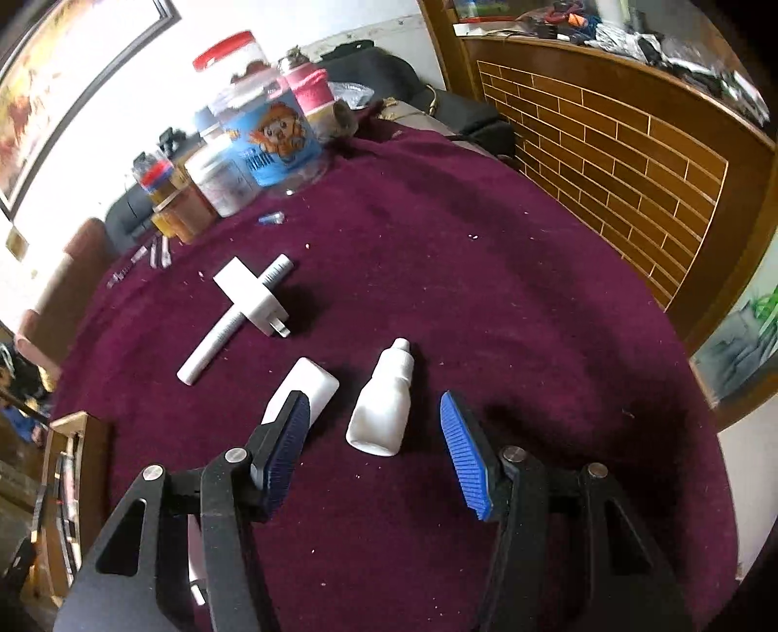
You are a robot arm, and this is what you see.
Prompt: Looking at the picture, what's the actual width of the white squeeze bottle @ column 379, row 420? (Unit: cm) Reply in plain English.
Response: 2.6 cm wide.

Prompt: what is distance of the white squeeze bottle @ column 379, row 420 to the camera
(Unit: cm) Reply in plain English.
Response: Around 13.6 cm.

